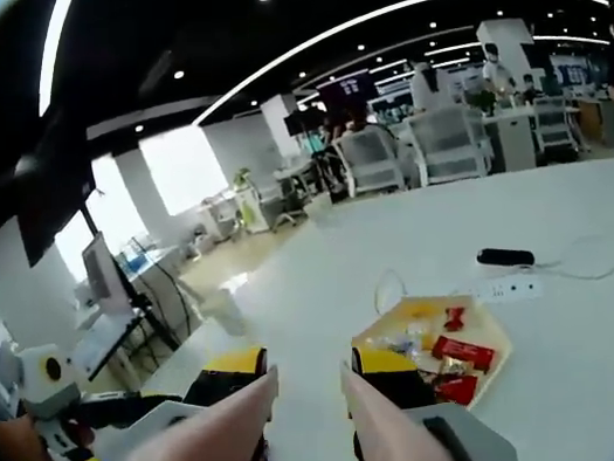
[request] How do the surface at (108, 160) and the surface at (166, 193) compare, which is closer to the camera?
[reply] the surface at (108, 160)
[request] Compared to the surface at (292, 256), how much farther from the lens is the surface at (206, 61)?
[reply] approx. 2.16 m
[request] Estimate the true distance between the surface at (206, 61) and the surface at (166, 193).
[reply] approx. 2.62 m
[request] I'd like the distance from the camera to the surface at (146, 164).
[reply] approx. 4.02 m
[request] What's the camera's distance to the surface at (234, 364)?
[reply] approx. 0.08 m
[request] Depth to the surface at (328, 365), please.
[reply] approx. 0.33 m
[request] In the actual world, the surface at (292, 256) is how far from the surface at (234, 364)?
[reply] approx. 0.69 m
